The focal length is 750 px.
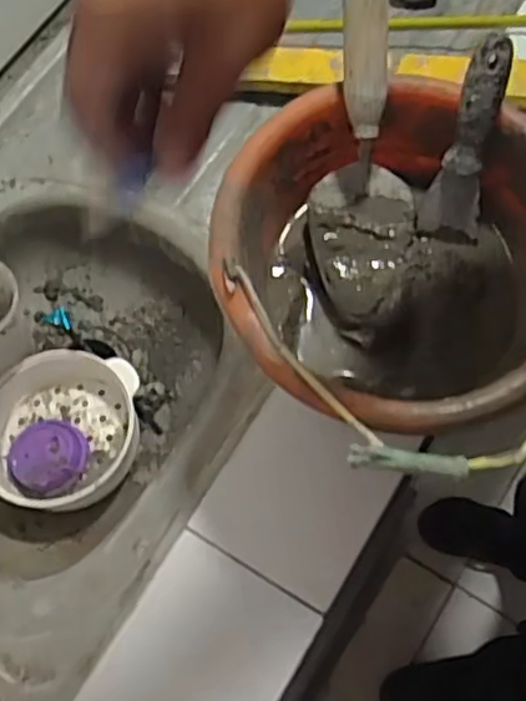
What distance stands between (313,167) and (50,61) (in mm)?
444

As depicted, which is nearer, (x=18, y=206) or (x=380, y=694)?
(x=18, y=206)

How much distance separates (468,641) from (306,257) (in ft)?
2.982

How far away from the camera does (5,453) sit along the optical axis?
33.86 inches

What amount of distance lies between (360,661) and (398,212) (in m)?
0.927

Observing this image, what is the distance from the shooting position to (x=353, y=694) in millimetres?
1277

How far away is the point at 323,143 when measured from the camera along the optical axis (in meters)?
0.633

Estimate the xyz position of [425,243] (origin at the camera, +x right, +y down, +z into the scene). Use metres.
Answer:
(0.138, -0.091, 0.635)

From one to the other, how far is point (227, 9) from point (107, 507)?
0.648 meters

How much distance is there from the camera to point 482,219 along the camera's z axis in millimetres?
642

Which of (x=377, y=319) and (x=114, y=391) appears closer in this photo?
(x=377, y=319)

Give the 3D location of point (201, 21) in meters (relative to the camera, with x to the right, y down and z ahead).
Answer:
(-0.022, -0.119, 0.275)

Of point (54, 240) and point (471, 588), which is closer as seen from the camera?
point (54, 240)

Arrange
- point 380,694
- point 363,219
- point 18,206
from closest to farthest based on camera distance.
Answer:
point 363,219 → point 18,206 → point 380,694

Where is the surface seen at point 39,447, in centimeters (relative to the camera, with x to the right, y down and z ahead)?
(-24.4, 10.6, 83.4)

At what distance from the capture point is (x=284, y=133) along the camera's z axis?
0.596 metres

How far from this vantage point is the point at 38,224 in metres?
0.871

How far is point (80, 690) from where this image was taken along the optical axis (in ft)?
2.092

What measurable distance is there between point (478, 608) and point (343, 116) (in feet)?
3.193

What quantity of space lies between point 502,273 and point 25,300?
56.3cm

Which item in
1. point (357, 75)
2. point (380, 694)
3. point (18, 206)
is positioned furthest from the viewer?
point (380, 694)

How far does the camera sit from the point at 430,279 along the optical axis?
62.0cm

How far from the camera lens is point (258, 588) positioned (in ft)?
2.137
